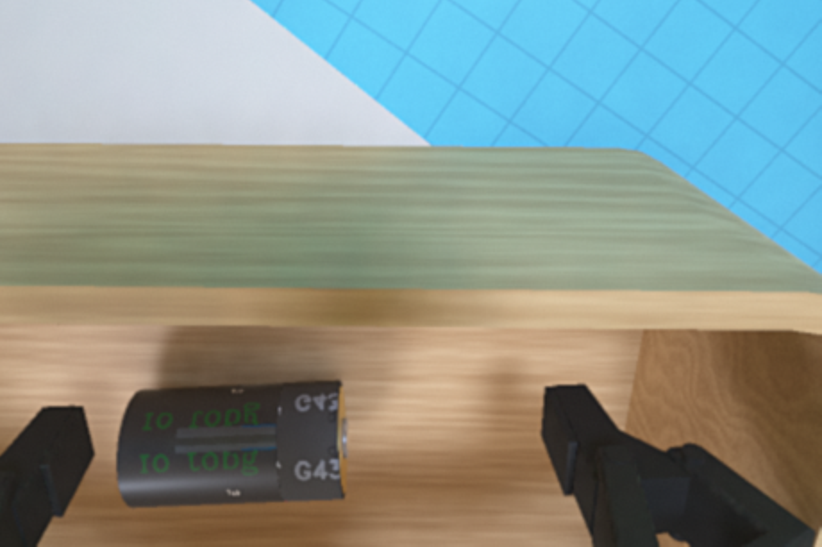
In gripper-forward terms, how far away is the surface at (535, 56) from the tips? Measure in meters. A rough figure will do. 0.05 m more.
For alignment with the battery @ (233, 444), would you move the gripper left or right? I'd say left.
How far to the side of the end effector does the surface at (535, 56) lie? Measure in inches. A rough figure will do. That's 2 in right.
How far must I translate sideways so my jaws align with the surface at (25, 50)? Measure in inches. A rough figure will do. Just about 3 in left.
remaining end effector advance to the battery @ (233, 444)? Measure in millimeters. Looks like 14 mm.
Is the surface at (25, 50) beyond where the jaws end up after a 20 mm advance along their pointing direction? yes
